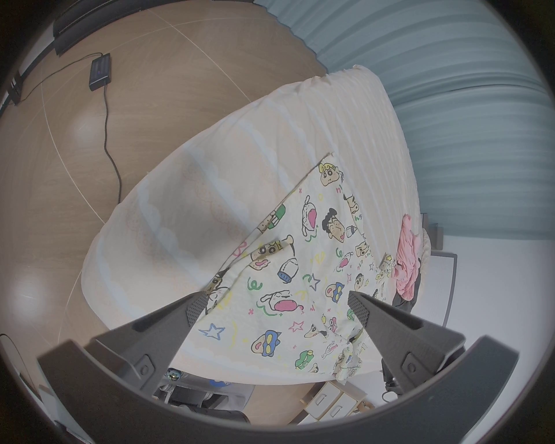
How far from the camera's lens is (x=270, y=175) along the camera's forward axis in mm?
187

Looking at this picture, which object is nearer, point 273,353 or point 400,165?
point 273,353

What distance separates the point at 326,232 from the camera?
246 millimetres

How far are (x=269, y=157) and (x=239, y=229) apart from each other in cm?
10.0

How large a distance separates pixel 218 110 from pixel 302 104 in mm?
512

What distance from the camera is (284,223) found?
19.6cm

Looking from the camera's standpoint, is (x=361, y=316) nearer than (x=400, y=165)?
Yes

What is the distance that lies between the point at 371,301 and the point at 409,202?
3.190 ft

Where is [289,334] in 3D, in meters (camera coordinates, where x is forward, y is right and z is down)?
(0.198, 0.020, 0.174)

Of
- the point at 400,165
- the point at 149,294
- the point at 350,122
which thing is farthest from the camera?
the point at 400,165

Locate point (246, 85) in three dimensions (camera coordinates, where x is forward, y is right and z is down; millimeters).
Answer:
(600, -157, -709)

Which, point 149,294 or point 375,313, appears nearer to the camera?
point 375,313

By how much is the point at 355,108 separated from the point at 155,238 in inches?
21.16

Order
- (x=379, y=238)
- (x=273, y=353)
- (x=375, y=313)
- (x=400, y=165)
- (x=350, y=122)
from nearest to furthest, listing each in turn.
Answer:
(x=375, y=313) < (x=273, y=353) < (x=350, y=122) < (x=379, y=238) < (x=400, y=165)

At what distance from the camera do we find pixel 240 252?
0.535 ft

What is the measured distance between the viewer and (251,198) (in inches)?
6.83

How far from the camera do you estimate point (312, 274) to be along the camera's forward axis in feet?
0.73

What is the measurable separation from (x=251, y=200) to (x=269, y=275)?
0.303ft

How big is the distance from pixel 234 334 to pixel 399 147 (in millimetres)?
999

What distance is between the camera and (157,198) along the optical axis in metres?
0.12

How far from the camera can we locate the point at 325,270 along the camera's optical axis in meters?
0.24

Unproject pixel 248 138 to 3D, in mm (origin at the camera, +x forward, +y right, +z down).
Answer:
(173, -36, -105)

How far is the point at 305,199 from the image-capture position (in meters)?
0.22
